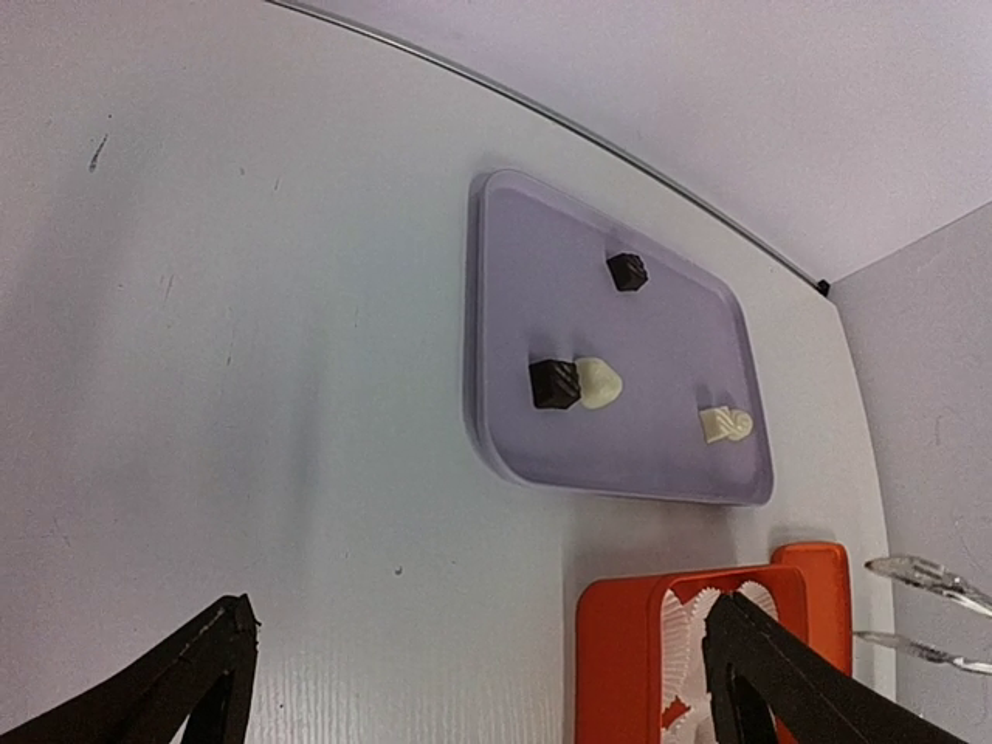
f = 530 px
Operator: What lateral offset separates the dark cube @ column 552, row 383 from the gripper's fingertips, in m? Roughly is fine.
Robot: Estimate: 0.04 m right.
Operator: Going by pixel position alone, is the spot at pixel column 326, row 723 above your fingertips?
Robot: No.
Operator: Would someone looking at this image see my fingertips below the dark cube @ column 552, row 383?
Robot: Yes.
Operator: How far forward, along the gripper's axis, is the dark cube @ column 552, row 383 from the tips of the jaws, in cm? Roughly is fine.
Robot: Around 21 cm to go.
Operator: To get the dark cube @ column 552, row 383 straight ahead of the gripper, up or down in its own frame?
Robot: Shift down.
